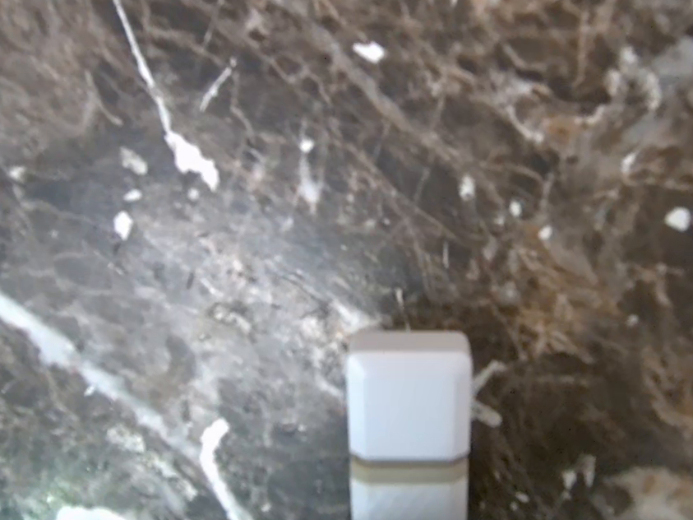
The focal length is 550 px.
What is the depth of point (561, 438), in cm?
9.1
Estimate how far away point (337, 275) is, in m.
0.09
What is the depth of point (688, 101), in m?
0.08
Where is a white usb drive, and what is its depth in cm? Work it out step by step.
Position in the image: (407, 432)
Opposite edges: (351, 493), (466, 493)
Apparent size = 466 - 351 = 115 px
Actual size ~ 1.8 cm
Distance = focal length * actual size / apparent size = 550 * 1.8 / 115 = 8.6 cm
